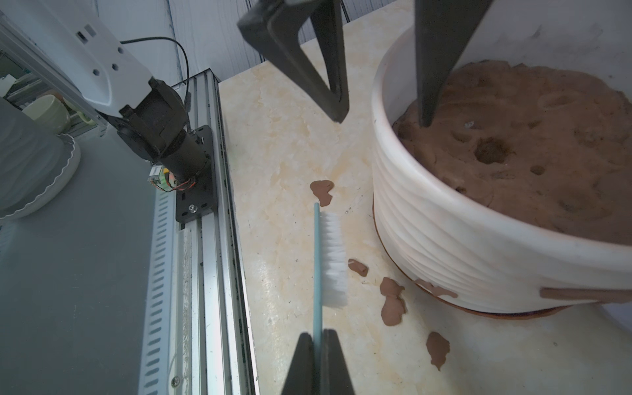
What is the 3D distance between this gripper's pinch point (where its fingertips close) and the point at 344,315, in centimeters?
16.4

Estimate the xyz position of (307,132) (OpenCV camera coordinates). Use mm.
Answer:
(-9, -118, 384)

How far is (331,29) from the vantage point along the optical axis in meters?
0.120

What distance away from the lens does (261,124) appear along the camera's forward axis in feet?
1.394

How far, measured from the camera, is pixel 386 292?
24.2 centimetres

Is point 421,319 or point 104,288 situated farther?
point 104,288

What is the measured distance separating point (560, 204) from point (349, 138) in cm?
25.7

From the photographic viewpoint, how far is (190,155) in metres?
0.360

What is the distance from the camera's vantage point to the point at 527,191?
0.142 meters

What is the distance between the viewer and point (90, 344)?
30.1cm

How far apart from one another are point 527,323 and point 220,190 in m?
0.410

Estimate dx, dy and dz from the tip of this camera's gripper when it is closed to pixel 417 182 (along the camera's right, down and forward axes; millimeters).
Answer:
(53, -62, 19)

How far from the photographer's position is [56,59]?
23.1 cm

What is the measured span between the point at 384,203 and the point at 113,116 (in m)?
0.338

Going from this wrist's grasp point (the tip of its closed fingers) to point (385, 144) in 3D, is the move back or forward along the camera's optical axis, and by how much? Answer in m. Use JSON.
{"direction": "forward", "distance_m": 0.030}

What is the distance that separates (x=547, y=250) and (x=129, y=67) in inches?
15.58

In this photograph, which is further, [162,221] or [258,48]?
[162,221]

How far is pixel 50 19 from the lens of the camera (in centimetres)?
20.6

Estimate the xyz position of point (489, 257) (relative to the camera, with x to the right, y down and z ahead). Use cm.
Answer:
(8.9, 2.4, 11.1)

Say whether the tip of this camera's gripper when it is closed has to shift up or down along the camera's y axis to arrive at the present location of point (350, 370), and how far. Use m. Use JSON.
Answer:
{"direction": "down", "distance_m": 0.102}

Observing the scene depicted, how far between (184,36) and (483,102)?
2.125ft

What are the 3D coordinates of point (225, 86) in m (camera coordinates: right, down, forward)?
(-0.205, -0.262, 0.519)

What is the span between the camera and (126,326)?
30.1 centimetres

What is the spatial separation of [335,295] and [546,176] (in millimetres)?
158

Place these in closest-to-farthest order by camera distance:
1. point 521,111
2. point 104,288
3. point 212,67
point 521,111 < point 104,288 < point 212,67

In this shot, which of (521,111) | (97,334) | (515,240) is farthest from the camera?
(97,334)
